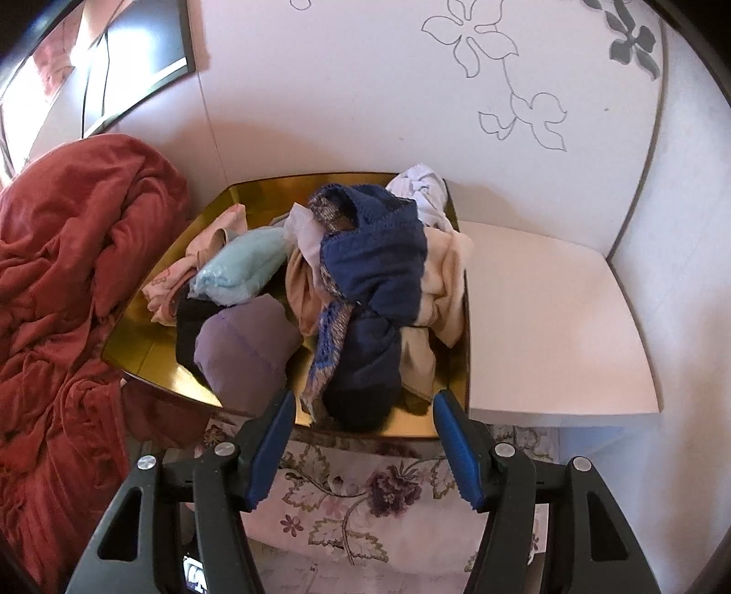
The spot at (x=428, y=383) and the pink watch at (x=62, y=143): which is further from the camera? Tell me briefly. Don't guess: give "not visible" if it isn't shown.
not visible
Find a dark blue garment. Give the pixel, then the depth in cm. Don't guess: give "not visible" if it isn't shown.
(x=374, y=292), 13 cm
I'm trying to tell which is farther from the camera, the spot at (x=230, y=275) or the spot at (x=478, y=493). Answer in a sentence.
When the spot at (x=230, y=275) and the spot at (x=478, y=493) are compared by camera distance, the farther is the spot at (x=230, y=275).
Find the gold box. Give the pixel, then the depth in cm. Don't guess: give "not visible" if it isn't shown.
(x=150, y=338), 22 cm
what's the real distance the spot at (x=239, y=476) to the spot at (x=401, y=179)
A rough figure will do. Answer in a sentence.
The spot at (x=239, y=476) and the spot at (x=401, y=179) sit about 24 cm from each other.
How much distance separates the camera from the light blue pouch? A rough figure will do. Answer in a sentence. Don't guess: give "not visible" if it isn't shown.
The light blue pouch lies at roughly 17 cm from the camera.
